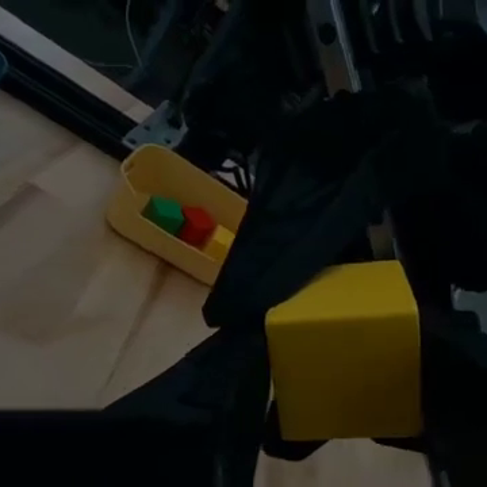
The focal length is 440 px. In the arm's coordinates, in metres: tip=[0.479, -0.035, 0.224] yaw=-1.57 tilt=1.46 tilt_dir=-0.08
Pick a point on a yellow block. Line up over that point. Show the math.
Yellow block: pixel (342, 349)
Where the gripper would land: (342, 324)
Gap right in the image ≈ -0.008 m
Gap up in the image ≈ -0.023 m
Image right, in the arm's axes = (cos(yaw), sin(yaw)) = (cos(-1.57), sin(-1.57)) = (0.001, -1.000)
Image up, in the arm's axes = (-sin(yaw), cos(yaw)) = (1.000, 0.001)
Move = gap right × image right + gap up × image up = -0.008 × (0.001, -1.000) + (-0.023) × (1.000, 0.001) = (-0.023, 0.008) m
New position = tip + move = (0.479, -0.035) + (-0.023, 0.008) = (0.456, -0.027) m
Length of the move = √((-0.023)² + 0.008²) = 0.024 m
Lined up to begin with (within 0.02 m)? 0.024 ≥ 0.02, so no
